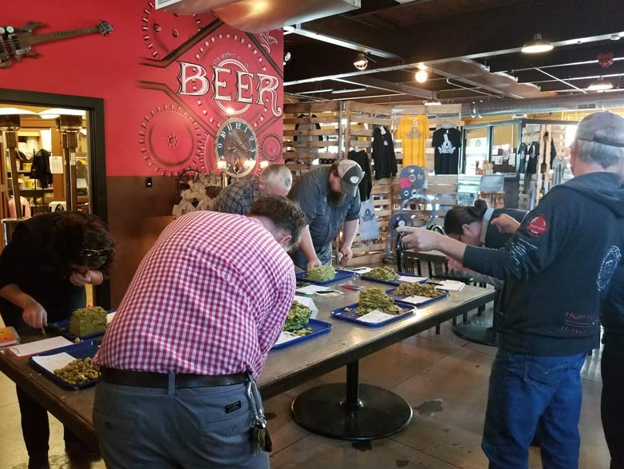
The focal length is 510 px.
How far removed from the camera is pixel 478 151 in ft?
50.9

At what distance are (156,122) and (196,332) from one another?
12.7ft

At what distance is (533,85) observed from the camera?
35.4 ft

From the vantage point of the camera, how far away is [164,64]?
4.86m

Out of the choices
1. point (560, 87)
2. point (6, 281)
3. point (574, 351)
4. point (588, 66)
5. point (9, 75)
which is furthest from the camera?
point (560, 87)

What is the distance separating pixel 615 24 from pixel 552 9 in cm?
68

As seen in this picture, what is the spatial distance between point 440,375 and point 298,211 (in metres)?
2.87

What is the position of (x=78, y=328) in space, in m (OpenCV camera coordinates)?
(-1.07, 0.43, 2.35)

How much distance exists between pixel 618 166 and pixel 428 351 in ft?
10.2

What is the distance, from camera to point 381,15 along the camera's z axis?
6.32 m

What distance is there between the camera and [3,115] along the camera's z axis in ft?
30.9

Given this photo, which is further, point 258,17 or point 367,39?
point 367,39

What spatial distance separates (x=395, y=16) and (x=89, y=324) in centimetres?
555

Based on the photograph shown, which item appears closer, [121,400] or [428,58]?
[121,400]

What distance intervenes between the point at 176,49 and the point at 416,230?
146 inches

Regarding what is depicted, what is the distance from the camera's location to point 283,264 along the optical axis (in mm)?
1609

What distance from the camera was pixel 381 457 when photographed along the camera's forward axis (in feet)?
9.87

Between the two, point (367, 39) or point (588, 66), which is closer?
point (367, 39)

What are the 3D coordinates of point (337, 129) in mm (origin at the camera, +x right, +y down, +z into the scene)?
(416, -1729, 8468)

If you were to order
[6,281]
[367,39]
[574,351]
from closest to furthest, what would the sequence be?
1. [574,351]
2. [6,281]
3. [367,39]

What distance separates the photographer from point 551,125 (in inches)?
482

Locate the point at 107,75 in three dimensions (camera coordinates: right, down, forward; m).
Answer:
(-1.79, -1.39, 4.49)

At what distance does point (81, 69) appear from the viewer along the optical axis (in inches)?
170
